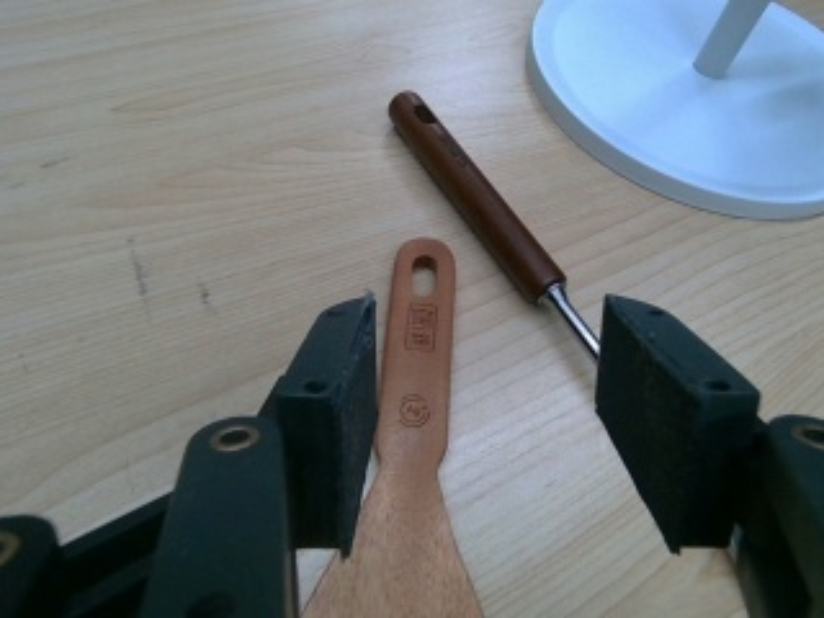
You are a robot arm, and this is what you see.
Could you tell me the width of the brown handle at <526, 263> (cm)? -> 1.8
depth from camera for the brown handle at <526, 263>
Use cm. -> 22.3
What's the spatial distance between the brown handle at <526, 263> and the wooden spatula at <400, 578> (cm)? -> 12.3
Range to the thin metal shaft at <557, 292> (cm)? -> 21.9
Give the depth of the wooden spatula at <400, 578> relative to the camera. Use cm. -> 16.6
